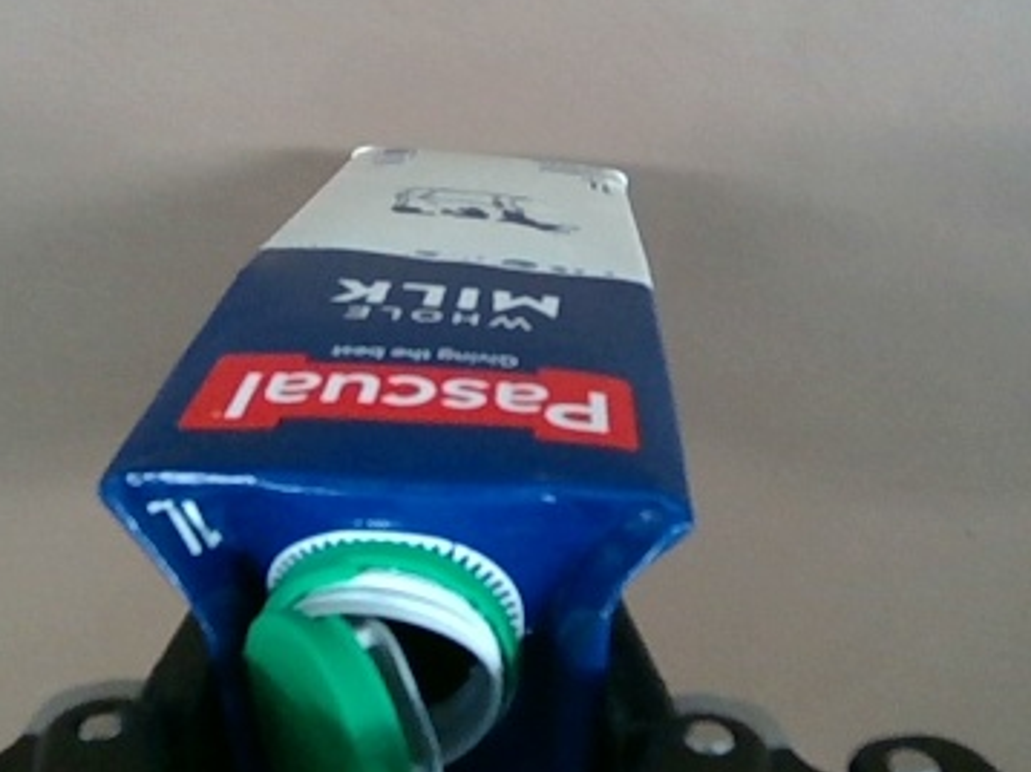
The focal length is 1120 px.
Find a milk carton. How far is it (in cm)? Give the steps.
Location: (398, 473)
Edge pixels: (181, 587), (686, 495)
Size in the image = sqrt((686 - 181)^2 + (587 - 495)^2) = 513 px
Actual size: about 5.9 cm
Distance from the camera = focal length * actual size / size in the image = 1120 * 5.9 / 513 = 12.9 cm
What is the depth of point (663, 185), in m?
0.372
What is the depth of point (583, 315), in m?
0.174
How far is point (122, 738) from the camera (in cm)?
11.4
